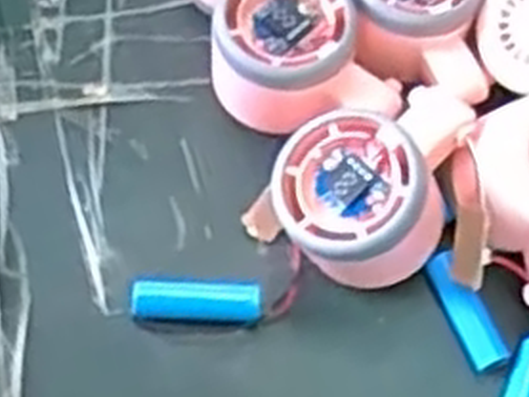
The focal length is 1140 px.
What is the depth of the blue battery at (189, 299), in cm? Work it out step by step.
Opposite edges: (129, 299), (264, 305)
True span ≈ 5.3 cm
Apparent span = √((264 - 129)² + (305 - 299)²) = 135 px
Depth = focal length · true span / apparent span = 1140 · 5.3 / 135 = 44.8 cm
